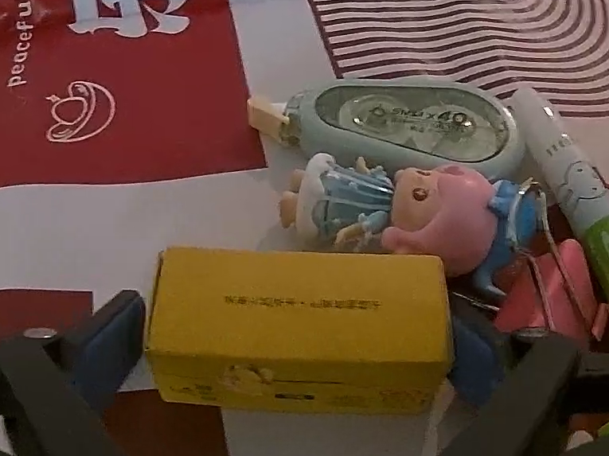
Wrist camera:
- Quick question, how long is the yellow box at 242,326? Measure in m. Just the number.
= 0.067
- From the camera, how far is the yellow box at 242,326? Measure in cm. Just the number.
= 12.7
